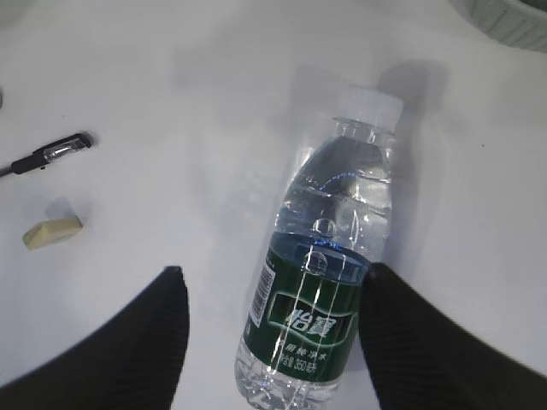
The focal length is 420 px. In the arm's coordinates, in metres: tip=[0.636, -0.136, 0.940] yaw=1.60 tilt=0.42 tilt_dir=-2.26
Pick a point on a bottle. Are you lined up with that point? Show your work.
Bottle: at (329, 273)
Where the gripper would land: (325, 212)
Gap right in the image ≈ 0.003 m
Gap up in the image ≈ -0.030 m
Image right, in the arm's axes = (cos(yaw), sin(yaw)) = (cos(1.60), sin(1.60)) = (-0.029, 1.000)
Image up, in the arm's axes = (-sin(yaw), cos(yaw)) = (-1.000, -0.029)
Move = gap right · image right + gap up · image up = 0.003 · (-0.029, 1.000) + (-0.030) · (-1.000, -0.029) = (0.030, 0.004) m
Goal = tip + move = (0.636, -0.136) + (0.030, 0.004) = (0.666, -0.132) m
Distance to move = √(0.030² + 0.004²) = 0.030 m
Lined up (within 0.02 m)? 0.030 ≥ 0.02, so no
